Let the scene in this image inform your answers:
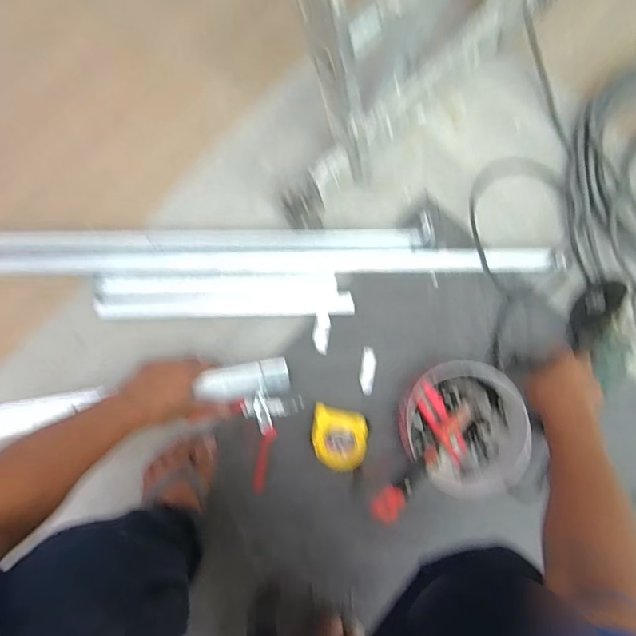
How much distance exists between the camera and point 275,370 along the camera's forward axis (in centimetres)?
66.2

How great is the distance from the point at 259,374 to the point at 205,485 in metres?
0.191

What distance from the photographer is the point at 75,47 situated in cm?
79.3

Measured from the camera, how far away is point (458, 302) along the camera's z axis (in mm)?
760

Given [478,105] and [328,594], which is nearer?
[328,594]

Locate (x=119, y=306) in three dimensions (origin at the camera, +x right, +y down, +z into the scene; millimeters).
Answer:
(-303, -18, 717)

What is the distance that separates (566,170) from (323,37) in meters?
0.467

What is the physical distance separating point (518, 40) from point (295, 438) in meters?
0.728

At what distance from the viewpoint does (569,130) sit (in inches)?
29.96

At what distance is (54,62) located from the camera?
785 millimetres

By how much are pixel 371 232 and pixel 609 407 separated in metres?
0.503

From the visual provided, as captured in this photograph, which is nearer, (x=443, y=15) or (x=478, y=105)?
(x=443, y=15)

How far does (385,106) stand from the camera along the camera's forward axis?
0.712 metres

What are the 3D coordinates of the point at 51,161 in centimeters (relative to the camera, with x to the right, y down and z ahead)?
(-45.1, -26.4, 79.5)

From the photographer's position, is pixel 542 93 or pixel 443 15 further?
pixel 542 93

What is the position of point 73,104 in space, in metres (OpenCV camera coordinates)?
(-0.419, -0.366, 0.804)

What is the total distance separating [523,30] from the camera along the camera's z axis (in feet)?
2.472

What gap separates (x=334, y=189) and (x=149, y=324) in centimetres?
35.9

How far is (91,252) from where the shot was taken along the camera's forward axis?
0.721 m

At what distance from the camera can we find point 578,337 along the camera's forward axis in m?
0.724

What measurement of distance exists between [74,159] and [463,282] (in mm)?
691
